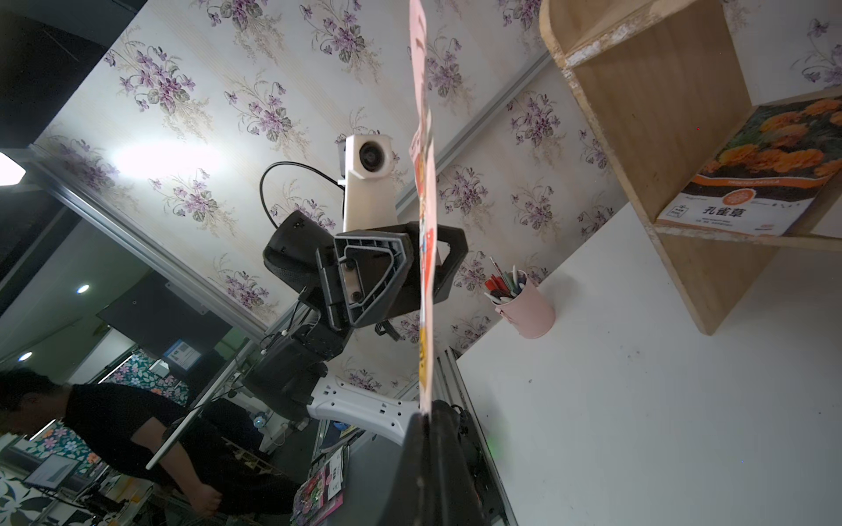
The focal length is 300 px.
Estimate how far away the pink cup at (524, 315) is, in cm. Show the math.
Actual size ≈ 8.4 cm
Edges: (513, 325), (544, 298)
Size in the image = sqrt((544 - 513)^2 + (325 - 298)^2) = 41 px
Distance = focal length * actual size / size in the image = 300 * 8.4 / 41 = 61.5 cm
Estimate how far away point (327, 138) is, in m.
0.641
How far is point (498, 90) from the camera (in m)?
0.664
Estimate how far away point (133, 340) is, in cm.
69.1
